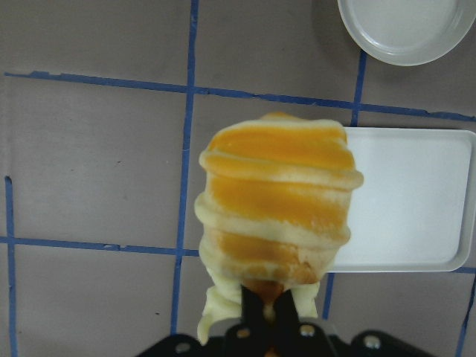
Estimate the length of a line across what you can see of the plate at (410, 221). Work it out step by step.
Actual span ≈ 22.2 cm
Edges: (402, 271), (406, 129)
Span in the image = √((406 - 402)² + (271 - 129)²) = 142 px
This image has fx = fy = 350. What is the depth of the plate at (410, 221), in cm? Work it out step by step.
Depth = focal length · actual span / span in the image = 350 · 22.2 / 142 = 54.7 cm
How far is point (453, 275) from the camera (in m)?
0.55
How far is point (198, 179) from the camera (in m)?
0.50
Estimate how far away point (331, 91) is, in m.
0.49
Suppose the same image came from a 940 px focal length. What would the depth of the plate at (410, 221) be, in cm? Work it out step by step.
Depth = focal length · actual span / span in the image = 940 · 22.2 / 142 = 147.0 cm
